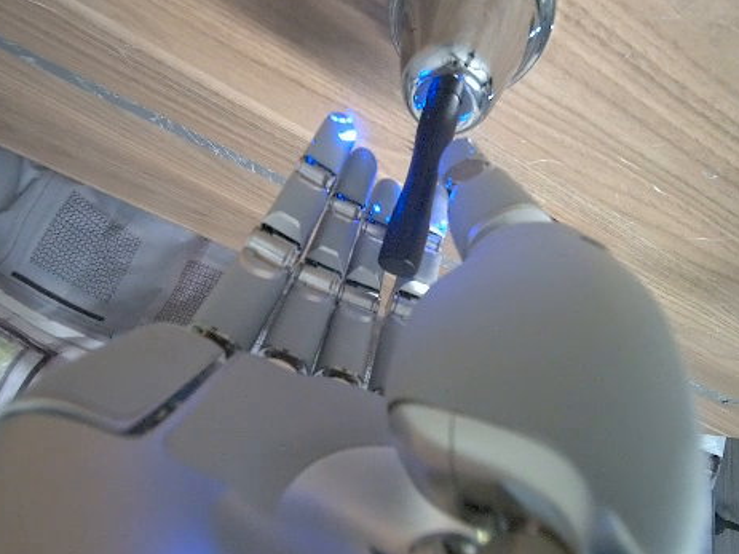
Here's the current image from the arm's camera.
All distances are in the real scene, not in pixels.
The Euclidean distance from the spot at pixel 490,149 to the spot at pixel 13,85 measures 44.5 centimeters.
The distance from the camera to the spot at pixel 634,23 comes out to 15.5 centimeters.
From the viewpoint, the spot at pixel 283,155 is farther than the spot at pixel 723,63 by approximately 15.4 centimeters.
